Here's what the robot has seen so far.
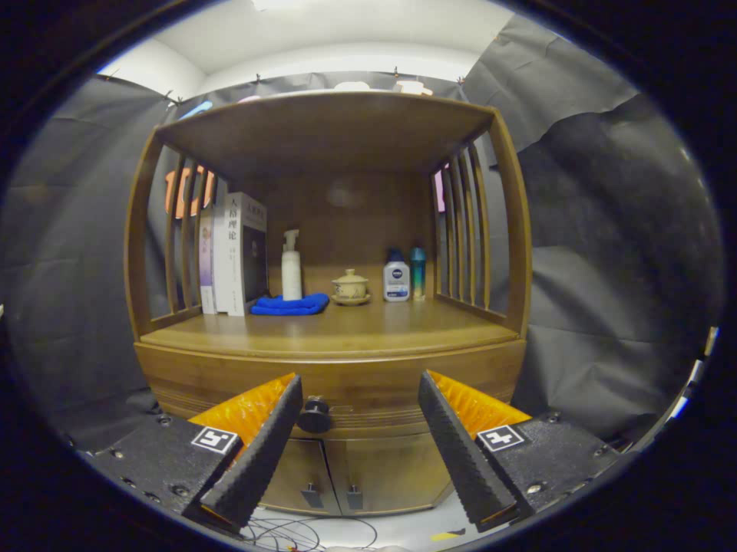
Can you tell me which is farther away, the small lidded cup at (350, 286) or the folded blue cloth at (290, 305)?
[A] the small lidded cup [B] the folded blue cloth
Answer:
A
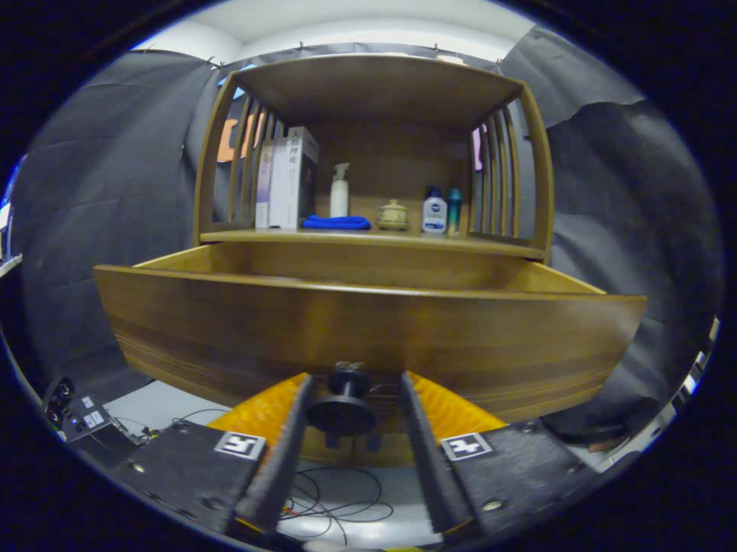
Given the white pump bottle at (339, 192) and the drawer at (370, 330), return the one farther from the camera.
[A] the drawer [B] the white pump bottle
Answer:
B
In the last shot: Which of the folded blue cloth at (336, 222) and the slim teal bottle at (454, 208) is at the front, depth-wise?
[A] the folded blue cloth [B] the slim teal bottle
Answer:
A
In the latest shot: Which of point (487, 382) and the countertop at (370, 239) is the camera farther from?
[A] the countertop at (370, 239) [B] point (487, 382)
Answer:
A
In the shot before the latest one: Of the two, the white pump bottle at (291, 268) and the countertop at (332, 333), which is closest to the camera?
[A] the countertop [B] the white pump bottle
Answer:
A
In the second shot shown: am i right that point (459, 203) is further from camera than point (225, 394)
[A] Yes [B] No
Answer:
A
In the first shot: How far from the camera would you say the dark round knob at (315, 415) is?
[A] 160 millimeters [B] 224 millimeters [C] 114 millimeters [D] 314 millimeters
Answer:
B
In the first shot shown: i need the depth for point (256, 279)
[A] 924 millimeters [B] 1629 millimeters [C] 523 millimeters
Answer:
C
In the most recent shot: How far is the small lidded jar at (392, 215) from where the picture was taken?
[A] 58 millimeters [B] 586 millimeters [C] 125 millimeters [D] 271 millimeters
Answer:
B
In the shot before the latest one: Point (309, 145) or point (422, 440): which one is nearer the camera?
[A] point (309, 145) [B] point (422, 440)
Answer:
B
